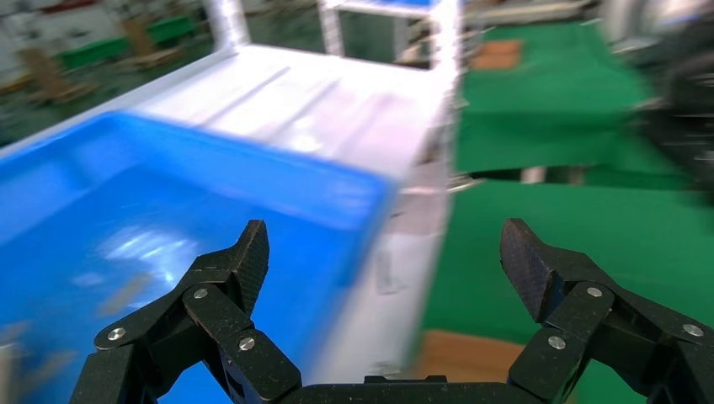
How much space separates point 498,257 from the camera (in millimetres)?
687

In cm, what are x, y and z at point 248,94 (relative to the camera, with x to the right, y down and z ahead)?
(-18.5, -19.0, 61.9)

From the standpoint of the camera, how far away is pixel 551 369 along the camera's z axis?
7.6cm

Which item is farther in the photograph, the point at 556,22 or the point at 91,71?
the point at 91,71

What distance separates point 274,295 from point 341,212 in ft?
0.35

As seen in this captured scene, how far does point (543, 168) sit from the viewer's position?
1.26 metres

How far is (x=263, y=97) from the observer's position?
24.19 inches

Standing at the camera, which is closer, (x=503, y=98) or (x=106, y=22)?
(x=503, y=98)

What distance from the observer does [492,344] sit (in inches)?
19.52

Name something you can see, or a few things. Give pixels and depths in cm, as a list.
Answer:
- tray (167, 194): 40.4 cm

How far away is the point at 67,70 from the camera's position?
125.80 inches

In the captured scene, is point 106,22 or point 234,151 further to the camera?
point 106,22

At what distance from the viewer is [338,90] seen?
0.64 meters

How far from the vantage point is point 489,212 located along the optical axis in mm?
792

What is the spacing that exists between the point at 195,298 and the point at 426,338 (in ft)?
1.57

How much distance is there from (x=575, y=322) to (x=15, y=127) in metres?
3.77

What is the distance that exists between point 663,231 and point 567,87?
29.70 inches

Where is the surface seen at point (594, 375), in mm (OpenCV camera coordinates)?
(328, 234, 502)
